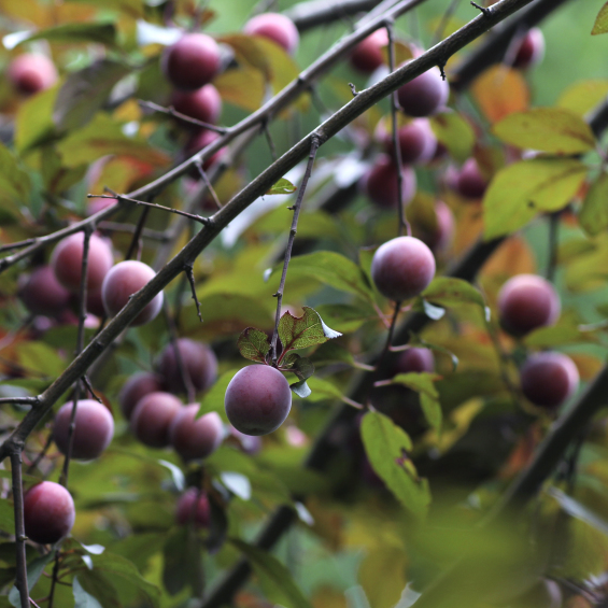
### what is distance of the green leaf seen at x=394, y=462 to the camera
0.448 metres from the camera.

